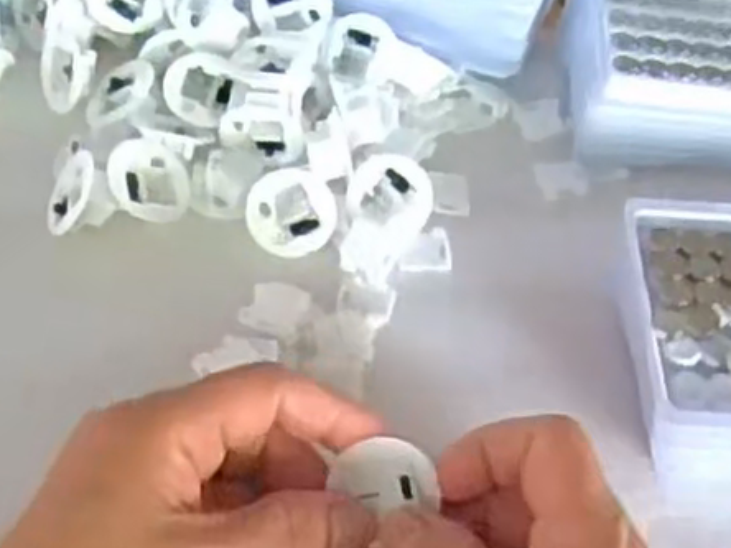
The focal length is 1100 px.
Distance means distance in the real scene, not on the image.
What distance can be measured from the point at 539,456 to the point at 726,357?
10.0 centimetres

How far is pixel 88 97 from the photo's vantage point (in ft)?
1.474

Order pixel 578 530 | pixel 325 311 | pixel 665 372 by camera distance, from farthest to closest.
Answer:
pixel 325 311
pixel 665 372
pixel 578 530

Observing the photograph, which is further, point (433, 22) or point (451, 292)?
point (433, 22)

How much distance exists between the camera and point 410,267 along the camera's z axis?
16.35 inches

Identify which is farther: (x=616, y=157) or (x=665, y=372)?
(x=616, y=157)

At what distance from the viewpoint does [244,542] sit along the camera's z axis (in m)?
0.285

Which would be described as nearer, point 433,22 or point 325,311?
point 325,311

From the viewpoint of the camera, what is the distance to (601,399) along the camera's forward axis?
38.4cm

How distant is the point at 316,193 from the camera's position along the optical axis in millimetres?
414

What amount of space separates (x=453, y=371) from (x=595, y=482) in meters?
0.112

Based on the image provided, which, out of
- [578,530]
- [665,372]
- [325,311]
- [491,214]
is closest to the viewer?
[578,530]

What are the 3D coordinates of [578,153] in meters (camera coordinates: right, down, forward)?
(0.089, -0.050, 0.462)

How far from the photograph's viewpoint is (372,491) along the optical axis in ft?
1.039

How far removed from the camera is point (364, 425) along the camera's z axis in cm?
31.9

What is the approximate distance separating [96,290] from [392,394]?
0.411 ft

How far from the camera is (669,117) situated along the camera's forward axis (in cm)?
45.3

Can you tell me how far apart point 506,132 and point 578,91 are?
0.035m

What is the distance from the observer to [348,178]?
42.6 centimetres

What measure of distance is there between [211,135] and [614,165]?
0.546ft

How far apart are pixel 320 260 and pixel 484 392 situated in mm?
80

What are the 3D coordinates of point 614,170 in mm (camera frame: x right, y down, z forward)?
(104, -43, 460)

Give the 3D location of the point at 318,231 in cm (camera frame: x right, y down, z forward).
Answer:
(-1.8, -1.6, 41.5)
